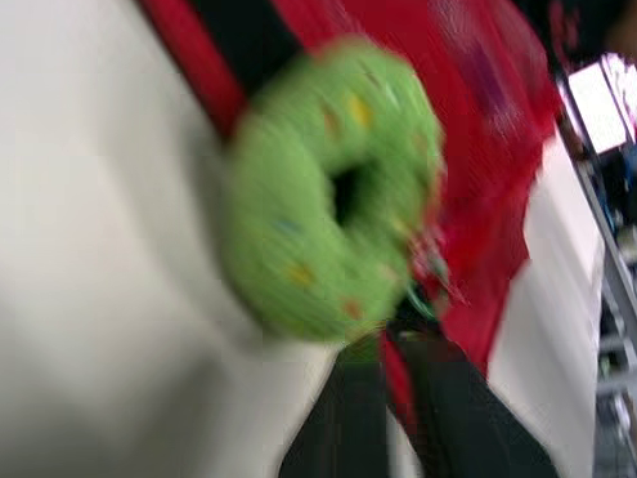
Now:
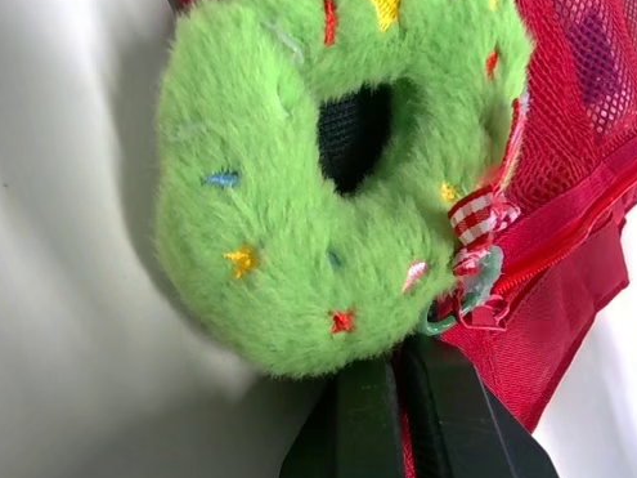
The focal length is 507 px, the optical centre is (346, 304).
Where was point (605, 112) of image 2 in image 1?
[504, 124]
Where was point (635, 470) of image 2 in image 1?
[572, 390]
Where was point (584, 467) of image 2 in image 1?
[534, 387]
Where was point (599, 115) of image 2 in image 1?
[500, 126]
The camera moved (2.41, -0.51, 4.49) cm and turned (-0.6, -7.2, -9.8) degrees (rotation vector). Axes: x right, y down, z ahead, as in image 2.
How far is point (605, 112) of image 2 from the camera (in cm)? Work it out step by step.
Match in image 1: (504, 124)
Lens distortion: small
With the camera's turn undone = (504, 124) rotated by (0.6, 7.2, 9.8) degrees = (609, 145)
Parallax in y = 145 - 112 = 33 px
Pixels from centre = 145 - 304 = -159 px
Depth = (focal length * move down - pixels from centre * move ahead) / parallax = (507 * (-0.51) - (-159) * 4.49) / 33 = (-258.57 - (-713.91)) / 33 = 455.34 / 33 = 13.8 cm
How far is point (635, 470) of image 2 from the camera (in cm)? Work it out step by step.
Match in image 1: (572, 390)
Lens distortion: small
With the camera's turn undone = (572, 390) rotated by (0.6, 7.2, 9.8) degrees = (633, 435)
Parallax in y = 435 - 470 = -35 px
Pixels from centre = 435 - 304 = 131 px
Depth = (focal length * move down - pixels from centre * move ahead) / parallax = (507 * (-0.51) - 131 * 4.49) / (-35) = (-258.57 - 588.19) / (-35) = -846.76 / (-35) = 24.2 cm
